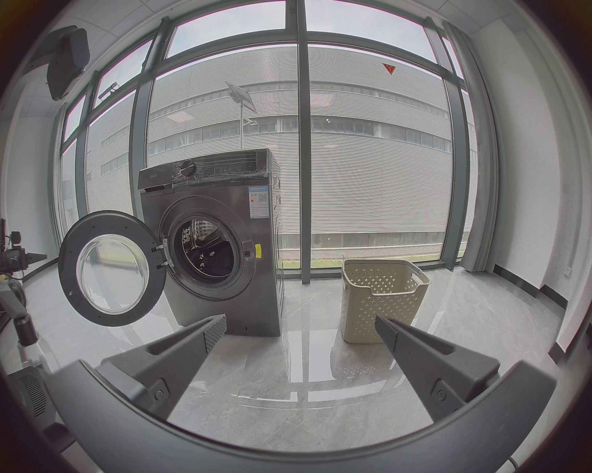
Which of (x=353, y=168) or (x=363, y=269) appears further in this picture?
(x=353, y=168)

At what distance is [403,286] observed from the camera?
73.9 centimetres

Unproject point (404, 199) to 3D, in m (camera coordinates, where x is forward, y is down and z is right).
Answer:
(1.139, -0.307, 0.874)

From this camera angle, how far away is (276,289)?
0.626 meters

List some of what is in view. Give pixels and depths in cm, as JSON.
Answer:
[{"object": "basket", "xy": [381, 298], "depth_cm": 55.7}]

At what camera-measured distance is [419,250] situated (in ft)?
4.212

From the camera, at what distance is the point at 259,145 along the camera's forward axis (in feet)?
3.458

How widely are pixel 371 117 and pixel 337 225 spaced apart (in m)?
0.876

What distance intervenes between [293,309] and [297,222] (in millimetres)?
606

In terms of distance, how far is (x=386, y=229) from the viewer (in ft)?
3.960

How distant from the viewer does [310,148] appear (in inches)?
36.73

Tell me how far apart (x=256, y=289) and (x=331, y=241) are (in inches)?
30.34

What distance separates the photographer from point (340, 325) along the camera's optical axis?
75.8cm

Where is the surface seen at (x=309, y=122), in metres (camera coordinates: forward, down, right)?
(0.880, -0.722, 0.080)

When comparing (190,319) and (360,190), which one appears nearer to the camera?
(190,319)

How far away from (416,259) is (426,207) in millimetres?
497

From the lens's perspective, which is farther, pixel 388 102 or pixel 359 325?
pixel 388 102

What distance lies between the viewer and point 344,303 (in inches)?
26.66
